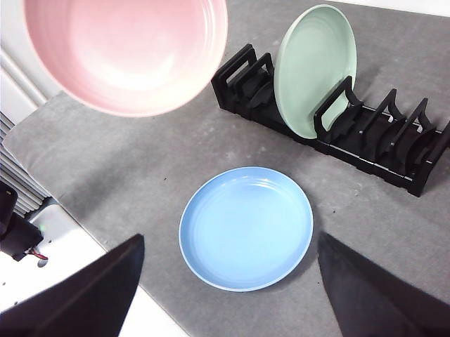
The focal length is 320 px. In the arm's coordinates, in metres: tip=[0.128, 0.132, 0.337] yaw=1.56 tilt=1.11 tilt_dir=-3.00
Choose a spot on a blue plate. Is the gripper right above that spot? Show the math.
Blue plate: at (247, 225)
Going straight down, the gripper lands: below the picture
Offset right in the picture ~ -0.060 m
Offset up in the picture ~ 0.187 m
Picture right, in the arm's axes = (cos(yaw), sin(yaw)) = (cos(1.56), sin(1.56)) = (0.011, 1.000)
Picture up, in the arm's axes = (-sin(yaw), cos(yaw)) = (-1.000, 0.011)
Move = offset right * picture right + offset up * picture up = -0.060 * (0.011, 1.000) + 0.187 * (-1.000, 0.011) = (-0.188, -0.058) m
Goal = tip + move = (0.128, 0.132) + (-0.188, -0.058) = (-0.060, 0.074) m
Distance to move = sqrt((-0.188)**2 + (-0.058)**2) = 0.197 m
Lined up (within 0.02 m)? 0.197 >= 0.02, so no
